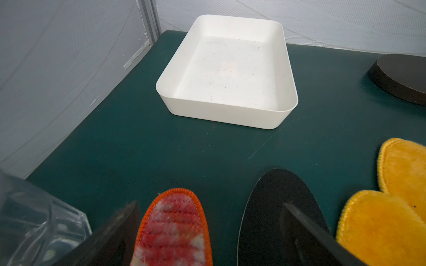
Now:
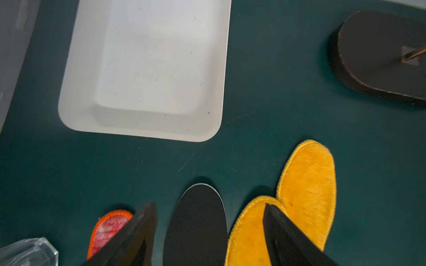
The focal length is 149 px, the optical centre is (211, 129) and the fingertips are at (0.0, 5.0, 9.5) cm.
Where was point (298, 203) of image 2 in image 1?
[421, 206]
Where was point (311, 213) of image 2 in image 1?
out of view
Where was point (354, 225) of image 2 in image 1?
out of view
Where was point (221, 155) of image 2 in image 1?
[294, 147]
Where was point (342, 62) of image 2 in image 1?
[392, 80]
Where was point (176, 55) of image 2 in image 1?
[241, 75]
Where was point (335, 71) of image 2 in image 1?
[387, 89]
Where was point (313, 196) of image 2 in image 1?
out of view
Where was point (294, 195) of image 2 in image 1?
[410, 195]
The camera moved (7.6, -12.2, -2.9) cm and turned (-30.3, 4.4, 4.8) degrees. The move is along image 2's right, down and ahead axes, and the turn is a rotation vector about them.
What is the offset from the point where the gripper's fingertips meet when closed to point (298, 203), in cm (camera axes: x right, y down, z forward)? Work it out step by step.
In image 1: (421, 206)
Lens distortion: small
Without the rotation = (421, 206) rotated by (30.3, -4.4, -4.8) degrees = (378, 105)
Shift in y = 105 - 203 = -98 px
Pixels from centre = 105 - 129 = -24 px
Depth = (focal length * move down - pixels from centre * move ahead) / shift = (149 * (-12.2) - (-24) * (-2.9)) / (-98) = (-1817.8 - 69.6) / (-98) = -1887.4 / (-98) = 19.3 cm
Right of the camera ≈ 11.3 cm
Down from the camera ≈ 9.0 cm
Offset = (right, down, depth) - fingertips = (11.3, 9.0, 19.3) - (0.0, 5.0, 9.5) = (11.3, 4.0, 9.8) cm
Between the fingers? no
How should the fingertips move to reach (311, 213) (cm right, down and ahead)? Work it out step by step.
In image 1: out of view, so can't triangulate
Depth by eye ≈ 19.6 cm
Right of the camera ≈ 13.2 cm
Down from the camera ≈ 10.3 cm
Offset = (right, down, depth) - fingertips = (13.2, 10.3, 19.6) - (0.0, 5.0, 9.5) = (13.2, 5.3, 10.1) cm
Between the fingers? no
